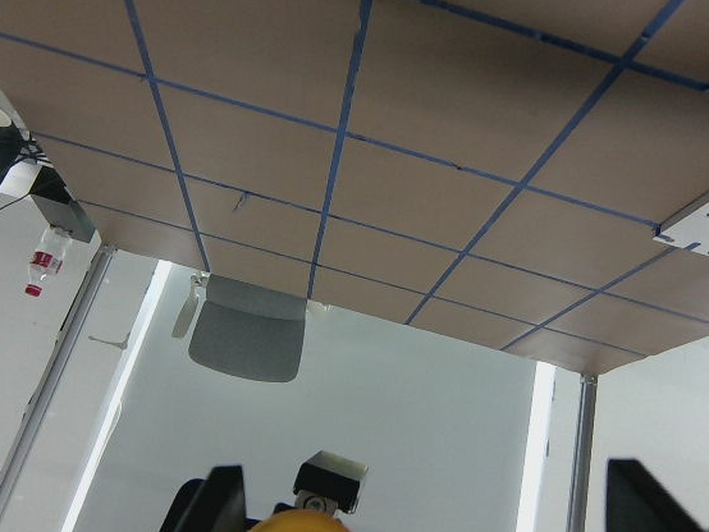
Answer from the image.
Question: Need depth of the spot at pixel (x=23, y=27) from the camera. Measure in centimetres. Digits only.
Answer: 70

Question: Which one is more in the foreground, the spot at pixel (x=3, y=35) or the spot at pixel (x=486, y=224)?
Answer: spot at pixel (x=3, y=35)

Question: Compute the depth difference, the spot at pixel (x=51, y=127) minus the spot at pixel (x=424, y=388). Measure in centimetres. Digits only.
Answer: -145

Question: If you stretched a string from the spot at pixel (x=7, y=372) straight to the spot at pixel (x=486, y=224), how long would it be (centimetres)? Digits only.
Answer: 220

